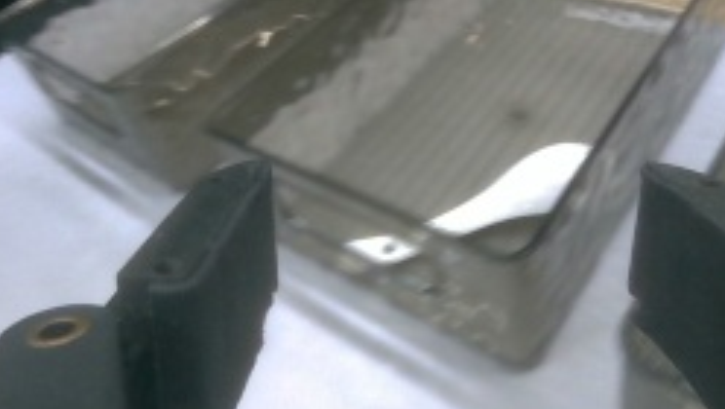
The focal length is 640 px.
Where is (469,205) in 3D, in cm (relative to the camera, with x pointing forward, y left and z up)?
(29.3, -5.0, 0.0)

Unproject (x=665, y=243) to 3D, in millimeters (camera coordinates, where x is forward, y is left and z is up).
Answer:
(87, -42, -5)

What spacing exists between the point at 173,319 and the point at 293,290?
233mm

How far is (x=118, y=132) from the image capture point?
0.353m

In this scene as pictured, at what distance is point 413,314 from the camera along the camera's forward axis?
26.9cm

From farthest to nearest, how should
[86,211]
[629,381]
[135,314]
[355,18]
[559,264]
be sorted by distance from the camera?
[86,211]
[355,18]
[559,264]
[629,381]
[135,314]

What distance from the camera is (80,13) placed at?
1.384 feet

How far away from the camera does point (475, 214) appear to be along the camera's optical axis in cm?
28.8

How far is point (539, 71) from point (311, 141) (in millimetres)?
138

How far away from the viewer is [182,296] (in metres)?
0.067

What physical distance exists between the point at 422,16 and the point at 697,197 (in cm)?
30.3

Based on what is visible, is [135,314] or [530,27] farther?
[530,27]

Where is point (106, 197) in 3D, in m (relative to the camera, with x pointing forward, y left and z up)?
(0.373, 0.146, 0.005)

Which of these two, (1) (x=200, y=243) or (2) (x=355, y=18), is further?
(2) (x=355, y=18)

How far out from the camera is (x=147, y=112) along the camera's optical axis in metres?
0.320

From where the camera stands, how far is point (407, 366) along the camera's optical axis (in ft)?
0.855

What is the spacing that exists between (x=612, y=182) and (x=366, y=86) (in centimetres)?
15.4

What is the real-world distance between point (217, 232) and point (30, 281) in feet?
1.011

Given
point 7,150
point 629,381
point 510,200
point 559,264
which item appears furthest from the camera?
point 7,150

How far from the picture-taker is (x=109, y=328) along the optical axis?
0.069 meters

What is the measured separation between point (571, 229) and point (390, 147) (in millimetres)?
143

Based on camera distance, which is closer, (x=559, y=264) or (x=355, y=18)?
(x=559, y=264)

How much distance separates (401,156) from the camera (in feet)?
1.106
